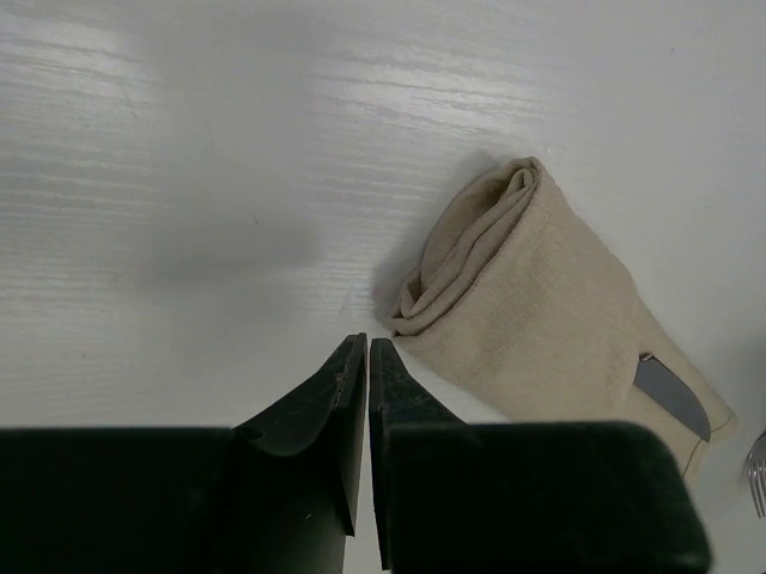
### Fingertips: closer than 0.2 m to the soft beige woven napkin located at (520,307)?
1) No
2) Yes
2) Yes

